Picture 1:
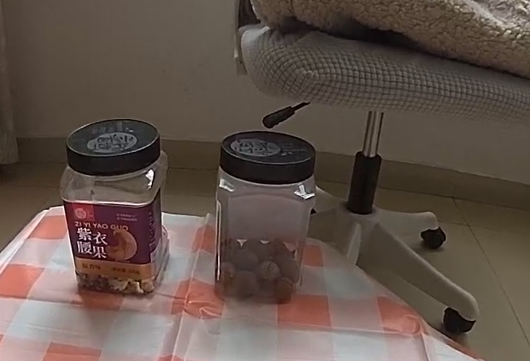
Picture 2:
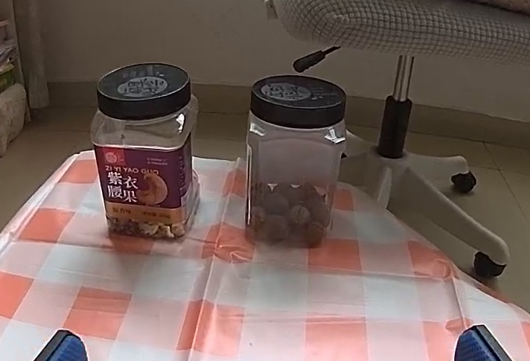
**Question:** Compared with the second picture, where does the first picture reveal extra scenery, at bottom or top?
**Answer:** Top

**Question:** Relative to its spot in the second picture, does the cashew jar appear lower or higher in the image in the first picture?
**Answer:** Lower

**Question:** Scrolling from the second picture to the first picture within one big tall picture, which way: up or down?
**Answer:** Up

